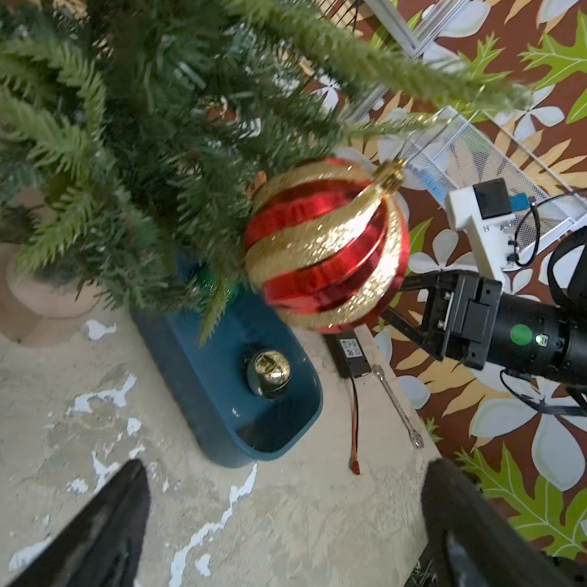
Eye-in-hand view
Give me the side offset to the pot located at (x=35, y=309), measured from the fingertips. No need to be exact.
Answer: Roughly 20cm left for the pot.
In the approach direction, what's the distance between the fingertips and the pot? No need to be exact.
Answer: Roughly 20cm.
